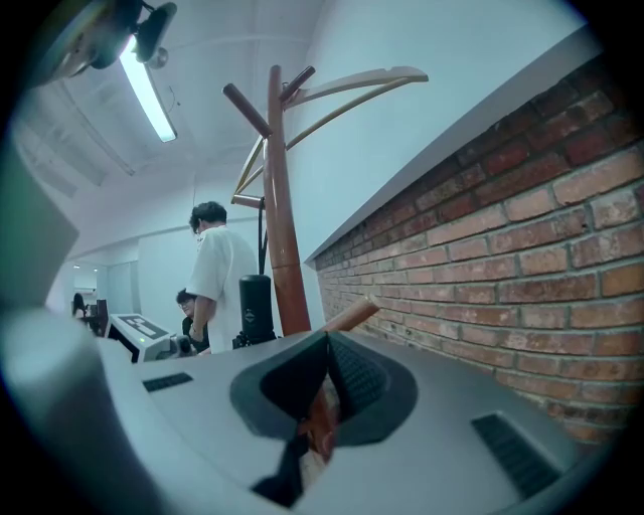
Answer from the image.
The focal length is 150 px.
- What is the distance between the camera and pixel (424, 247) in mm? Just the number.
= 445
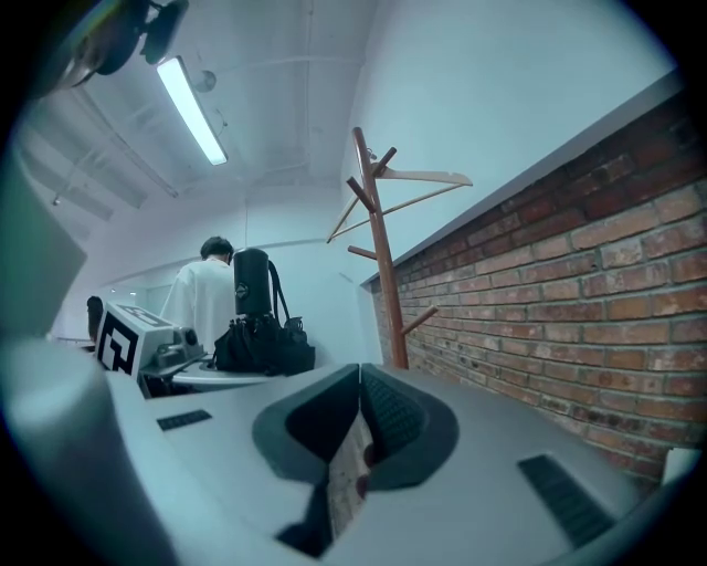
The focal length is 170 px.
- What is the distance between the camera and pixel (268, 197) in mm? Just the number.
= 2162
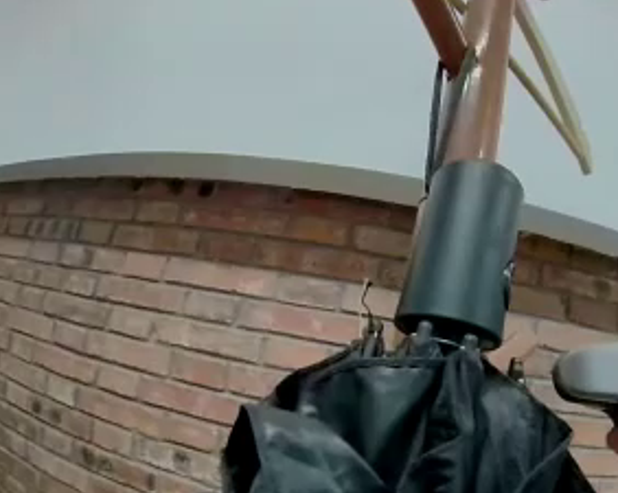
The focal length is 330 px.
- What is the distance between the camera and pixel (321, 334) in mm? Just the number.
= 574
